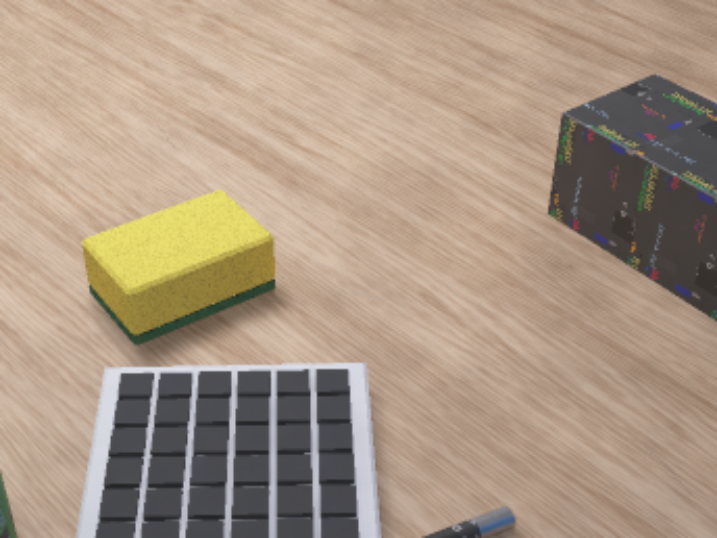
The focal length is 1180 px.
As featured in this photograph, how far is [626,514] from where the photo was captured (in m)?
0.527

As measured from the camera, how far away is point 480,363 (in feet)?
1.985

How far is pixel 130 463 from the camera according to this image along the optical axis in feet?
1.711

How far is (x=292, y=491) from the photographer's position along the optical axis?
0.511m
